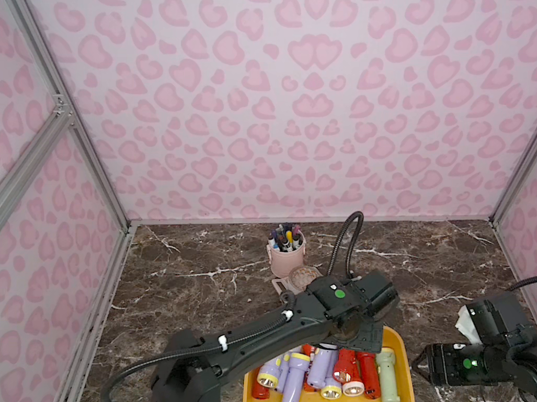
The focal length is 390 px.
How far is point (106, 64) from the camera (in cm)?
89.7
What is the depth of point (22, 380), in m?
0.829
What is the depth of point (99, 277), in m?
1.152
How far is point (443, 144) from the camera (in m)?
1.070
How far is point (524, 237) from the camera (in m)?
1.150
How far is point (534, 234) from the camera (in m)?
1.103
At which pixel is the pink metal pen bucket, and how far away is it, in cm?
(284, 265), 103.7 cm
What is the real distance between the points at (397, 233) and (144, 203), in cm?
78.8
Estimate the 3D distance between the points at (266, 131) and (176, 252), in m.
0.438
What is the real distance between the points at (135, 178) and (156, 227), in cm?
16.5
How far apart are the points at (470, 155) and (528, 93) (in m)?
0.196
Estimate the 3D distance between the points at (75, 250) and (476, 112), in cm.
109.5
